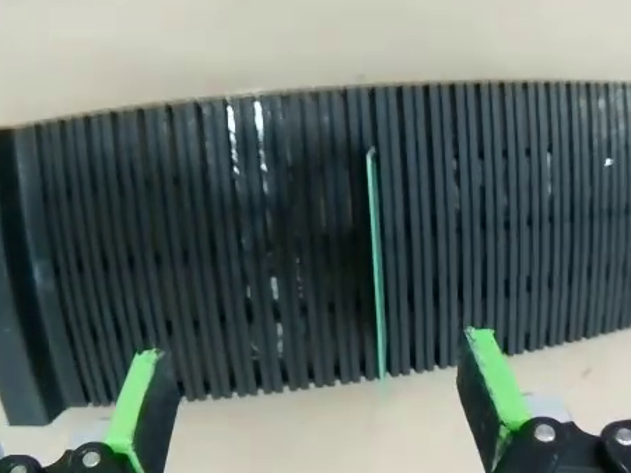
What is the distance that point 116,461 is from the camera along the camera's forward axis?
8.9cm

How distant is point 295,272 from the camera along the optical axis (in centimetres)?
29.0

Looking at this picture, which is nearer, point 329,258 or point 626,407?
point 329,258

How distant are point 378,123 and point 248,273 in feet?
0.369

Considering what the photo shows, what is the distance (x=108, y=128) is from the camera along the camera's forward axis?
0.868 feet

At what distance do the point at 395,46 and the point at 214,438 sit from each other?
0.283m

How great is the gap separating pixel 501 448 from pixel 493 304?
0.726ft

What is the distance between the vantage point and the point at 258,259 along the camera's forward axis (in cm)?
28.6

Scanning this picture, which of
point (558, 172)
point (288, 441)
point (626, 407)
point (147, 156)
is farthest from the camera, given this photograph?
point (626, 407)

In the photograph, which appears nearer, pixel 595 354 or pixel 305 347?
pixel 305 347

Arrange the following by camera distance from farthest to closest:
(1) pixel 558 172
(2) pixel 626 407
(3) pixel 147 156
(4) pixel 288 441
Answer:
(2) pixel 626 407, (4) pixel 288 441, (1) pixel 558 172, (3) pixel 147 156

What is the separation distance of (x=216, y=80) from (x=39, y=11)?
12.7cm

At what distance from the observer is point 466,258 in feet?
0.982

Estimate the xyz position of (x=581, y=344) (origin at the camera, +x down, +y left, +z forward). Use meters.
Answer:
(0.084, -0.201, 0.345)

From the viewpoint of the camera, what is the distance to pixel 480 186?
0.292 meters

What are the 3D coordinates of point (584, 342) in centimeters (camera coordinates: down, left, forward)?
(8.2, -20.4, 34.4)

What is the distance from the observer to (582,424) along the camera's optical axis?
0.362m

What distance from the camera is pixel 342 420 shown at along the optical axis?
33.3cm

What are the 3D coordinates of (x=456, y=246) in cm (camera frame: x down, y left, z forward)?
(0.7, -8.5, 29.8)

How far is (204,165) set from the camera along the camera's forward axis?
27.5cm

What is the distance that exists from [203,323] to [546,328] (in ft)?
0.732

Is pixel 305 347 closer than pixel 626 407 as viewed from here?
Yes

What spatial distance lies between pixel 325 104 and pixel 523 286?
169mm
